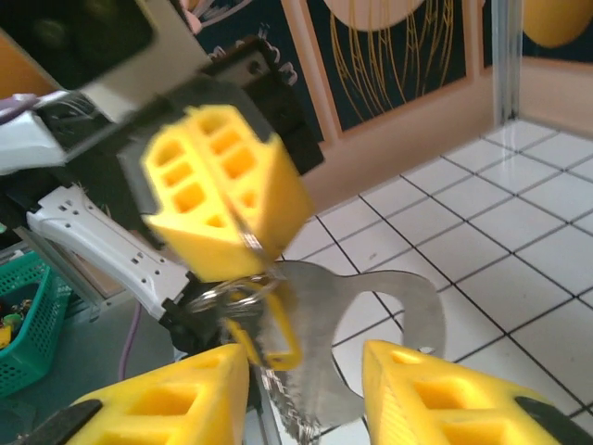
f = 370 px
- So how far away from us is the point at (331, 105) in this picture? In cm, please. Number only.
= 74.3
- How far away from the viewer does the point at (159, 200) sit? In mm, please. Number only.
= 119
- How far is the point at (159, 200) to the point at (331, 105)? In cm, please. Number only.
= 67.7
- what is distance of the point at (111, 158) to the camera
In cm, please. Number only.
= 15.2
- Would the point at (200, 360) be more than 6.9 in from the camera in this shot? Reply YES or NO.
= NO.
